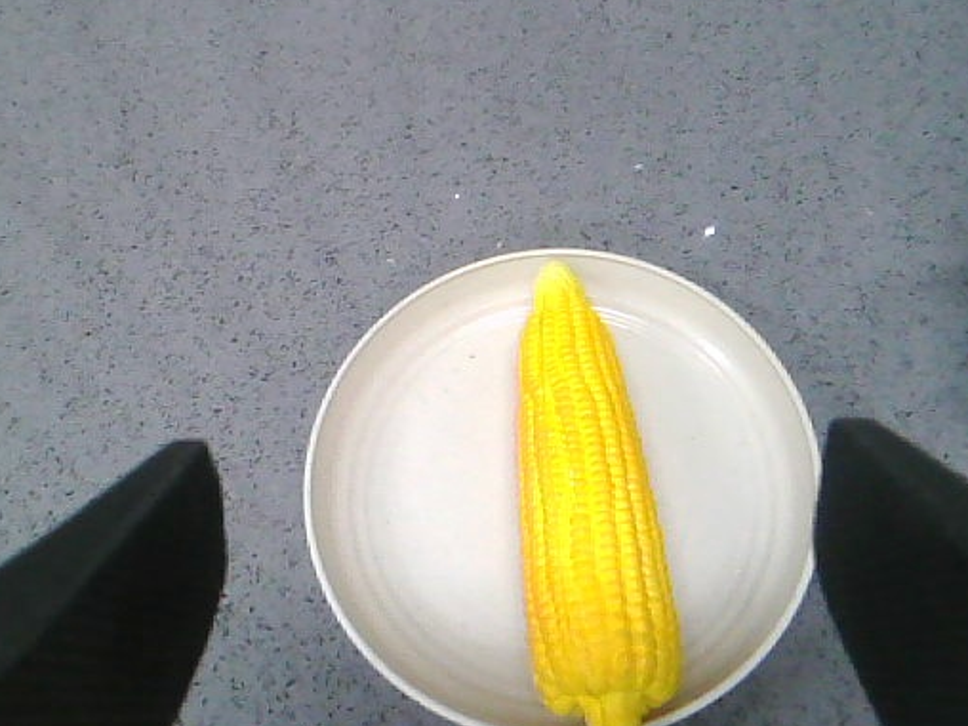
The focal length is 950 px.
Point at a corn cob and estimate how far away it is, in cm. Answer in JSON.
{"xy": [601, 605], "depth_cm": 30.4}
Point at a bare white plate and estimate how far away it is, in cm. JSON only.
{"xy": [410, 456], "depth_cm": 38.2}
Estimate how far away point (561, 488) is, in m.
0.328
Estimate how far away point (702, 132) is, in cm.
49.1
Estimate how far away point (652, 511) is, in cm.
33.4
